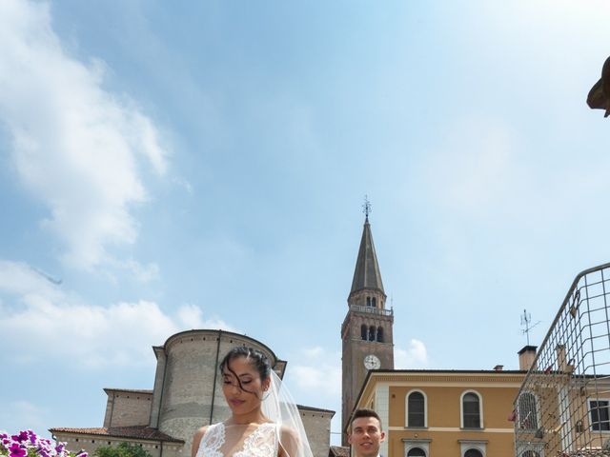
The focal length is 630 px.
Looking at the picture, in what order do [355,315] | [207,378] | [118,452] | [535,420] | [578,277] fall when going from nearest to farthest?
[578,277] → [535,420] → [118,452] → [207,378] → [355,315]

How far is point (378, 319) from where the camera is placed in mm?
68250

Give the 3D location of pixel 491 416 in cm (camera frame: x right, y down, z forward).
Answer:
(762, 769, 2559)

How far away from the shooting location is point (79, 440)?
1323 inches

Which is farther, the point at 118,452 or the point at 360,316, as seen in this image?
the point at 360,316

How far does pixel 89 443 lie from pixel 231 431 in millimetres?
34347

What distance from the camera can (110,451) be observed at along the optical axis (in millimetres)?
31422

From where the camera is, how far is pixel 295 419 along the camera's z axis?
3842mm

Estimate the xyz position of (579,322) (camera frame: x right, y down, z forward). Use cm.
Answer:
(196, 67, 448)

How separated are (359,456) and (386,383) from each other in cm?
2278

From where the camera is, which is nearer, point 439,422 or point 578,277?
point 578,277

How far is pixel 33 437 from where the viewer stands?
596cm

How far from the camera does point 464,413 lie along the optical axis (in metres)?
25.8

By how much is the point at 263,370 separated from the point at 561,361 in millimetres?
2829

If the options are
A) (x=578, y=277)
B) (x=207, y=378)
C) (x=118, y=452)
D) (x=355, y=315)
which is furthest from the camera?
(x=355, y=315)

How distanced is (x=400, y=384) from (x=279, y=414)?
23623 millimetres

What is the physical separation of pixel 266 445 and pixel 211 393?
35.5 m

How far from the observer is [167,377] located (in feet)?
129

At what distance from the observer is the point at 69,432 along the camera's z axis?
33812mm

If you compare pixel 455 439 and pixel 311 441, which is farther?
pixel 311 441

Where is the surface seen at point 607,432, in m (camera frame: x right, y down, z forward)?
(2.53, 1.71, 5.23)

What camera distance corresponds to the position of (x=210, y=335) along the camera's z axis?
38406 mm

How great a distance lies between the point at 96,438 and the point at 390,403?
17.0 m
